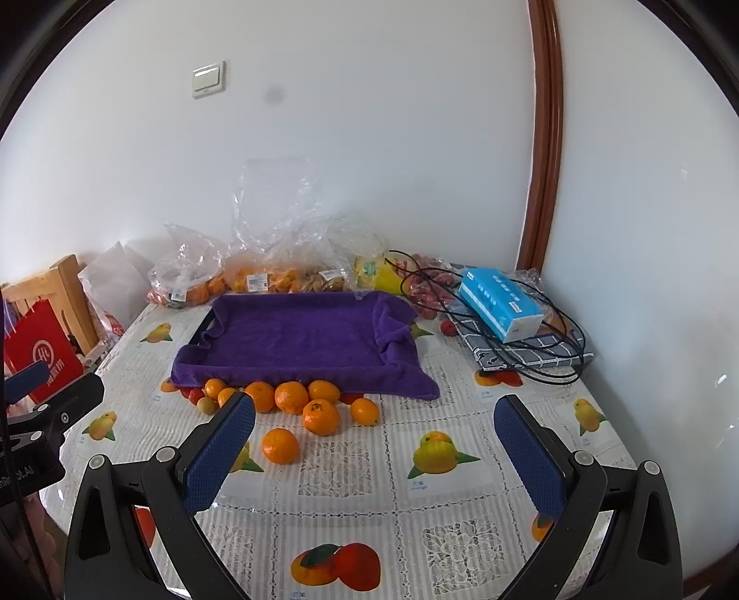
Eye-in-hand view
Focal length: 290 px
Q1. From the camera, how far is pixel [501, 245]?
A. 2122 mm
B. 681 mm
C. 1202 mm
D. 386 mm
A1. B

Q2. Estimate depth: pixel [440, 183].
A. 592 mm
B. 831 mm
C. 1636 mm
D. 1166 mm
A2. A

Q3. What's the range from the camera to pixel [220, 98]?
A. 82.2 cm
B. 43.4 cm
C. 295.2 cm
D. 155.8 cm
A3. B

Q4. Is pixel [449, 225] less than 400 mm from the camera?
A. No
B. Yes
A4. A

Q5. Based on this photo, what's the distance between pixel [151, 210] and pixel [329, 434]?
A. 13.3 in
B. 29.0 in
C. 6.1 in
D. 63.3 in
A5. B

